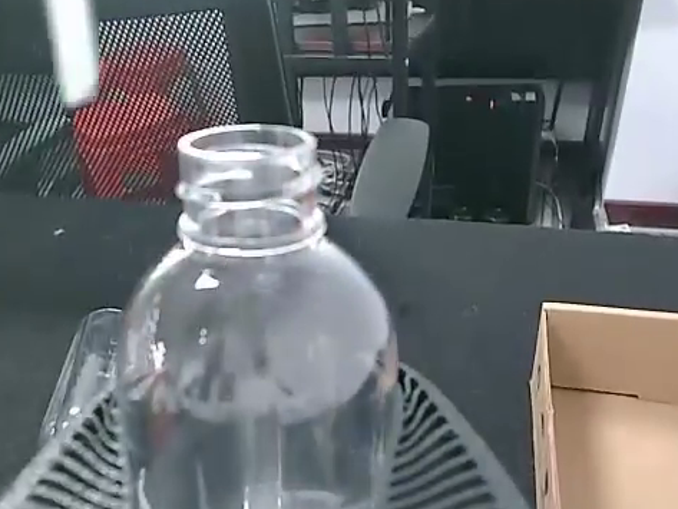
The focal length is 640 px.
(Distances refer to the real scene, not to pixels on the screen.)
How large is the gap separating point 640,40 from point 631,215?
41.3 centimetres

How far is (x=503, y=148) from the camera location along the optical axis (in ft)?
5.358

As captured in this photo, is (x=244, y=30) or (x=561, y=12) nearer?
(x=244, y=30)

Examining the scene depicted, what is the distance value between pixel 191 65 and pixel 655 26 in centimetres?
118.0

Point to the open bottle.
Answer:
[255,399]

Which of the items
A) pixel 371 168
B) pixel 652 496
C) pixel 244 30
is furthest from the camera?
pixel 371 168

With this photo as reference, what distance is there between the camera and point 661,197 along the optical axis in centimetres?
155.2

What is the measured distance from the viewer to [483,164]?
1.671m

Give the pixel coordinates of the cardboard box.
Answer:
(564, 399)

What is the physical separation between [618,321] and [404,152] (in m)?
0.511

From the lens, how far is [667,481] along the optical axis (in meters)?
0.299

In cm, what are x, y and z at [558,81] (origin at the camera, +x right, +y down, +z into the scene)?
(55.2, -43.7, 166.5)

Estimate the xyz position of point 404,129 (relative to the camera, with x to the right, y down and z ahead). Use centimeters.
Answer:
(8.6, -16.3, 85.3)

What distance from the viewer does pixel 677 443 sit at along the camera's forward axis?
316 millimetres

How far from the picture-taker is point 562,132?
5.704ft

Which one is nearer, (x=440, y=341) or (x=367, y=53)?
(x=440, y=341)

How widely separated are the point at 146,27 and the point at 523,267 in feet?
1.256

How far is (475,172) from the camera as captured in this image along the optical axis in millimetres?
1689

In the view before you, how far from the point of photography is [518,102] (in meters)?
1.559
